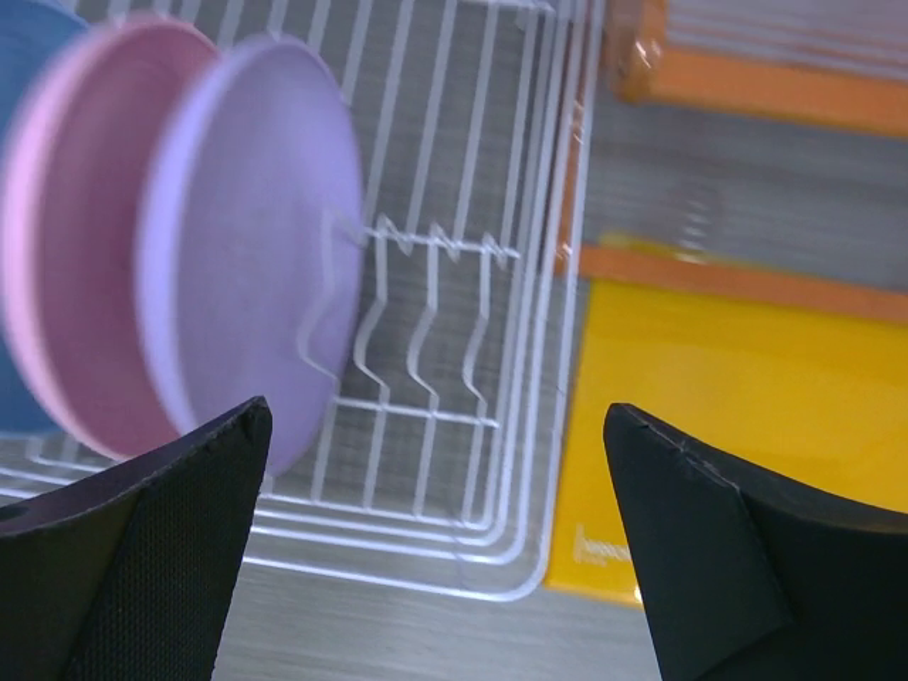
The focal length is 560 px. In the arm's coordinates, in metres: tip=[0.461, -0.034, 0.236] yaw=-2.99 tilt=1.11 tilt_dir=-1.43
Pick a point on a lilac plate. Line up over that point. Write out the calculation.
Lilac plate: at (257, 314)
Where the gripper would land: (436, 447)
Gap right in the picture ≈ -0.085 m
Gap up in the picture ≈ 0.058 m
Picture right, in the arm's axes = (cos(yaw), sin(yaw)) = (cos(-2.99), sin(-2.99)) = (-0.989, -0.151)
Picture up, in the arm's axes = (-sin(yaw), cos(yaw)) = (0.151, -0.989)
Move = gap right × picture right + gap up × picture up = -0.085 × (-0.989, -0.151) + 0.058 × (0.151, -0.989) = (0.093, -0.045) m
Goal = tip + move = (0.461, -0.034) + (0.093, -0.045) = (0.554, -0.079) m
Distance to move = √(0.093² + (-0.045)²) = 0.103 m
Lined up before moving (within 0.02 m)? 0.103 ≥ 0.02, so no
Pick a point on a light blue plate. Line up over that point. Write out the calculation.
Light blue plate: at (26, 34)
Where the gripper would land: (436, 447)
Gap right in the picture ≈ -0.174 m
Gap up in the picture ≈ 0.162 m
Picture right, in the arm's axes = (cos(yaw), sin(yaw)) = (cos(-2.99), sin(-2.99)) = (-0.989, -0.151)
Picture up, in the arm's axes = (-sin(yaw), cos(yaw)) = (0.151, -0.989)
Move = gap right × picture right + gap up × picture up = -0.174 × (-0.989, -0.151) + 0.162 × (0.151, -0.989) = (0.197, -0.134) m
Goal = tip + move = (0.461, -0.034) + (0.197, -0.134) = (0.658, -0.168) m
Distance to move = √(0.197² + (-0.134)²) = 0.238 m
Lined up before moving (within 0.02 m)? 0.238 ≥ 0.02, so no
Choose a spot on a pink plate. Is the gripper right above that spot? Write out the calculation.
Pink plate: at (78, 241)
Where the gripper would land: (436, 447)
Gap right in the picture ≈ -0.128 m
Gap up in the picture ≈ 0.063 m
Picture right, in the arm's axes = (cos(yaw), sin(yaw)) = (cos(-2.99), sin(-2.99)) = (-0.989, -0.151)
Picture up, in the arm's axes = (-sin(yaw), cos(yaw)) = (0.151, -0.989)
Move = gap right × picture right + gap up × picture up = -0.128 × (-0.989, -0.151) + 0.063 × (0.151, -0.989) = (0.136, -0.043) m
Goal = tip + move = (0.461, -0.034) + (0.136, -0.043) = (0.597, -0.077) m
Distance to move = √(0.136² + (-0.043)²) = 0.143 m
Lined up (within 0.02 m)? 0.143 ≥ 0.02, so no
